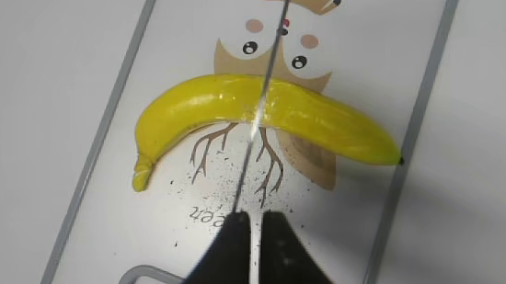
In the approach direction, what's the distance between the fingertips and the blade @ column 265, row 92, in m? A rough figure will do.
Roughly 0.19 m
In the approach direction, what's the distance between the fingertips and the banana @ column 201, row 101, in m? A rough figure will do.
Roughly 0.19 m
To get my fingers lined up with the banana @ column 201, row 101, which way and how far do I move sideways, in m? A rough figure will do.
Left: 0.03 m
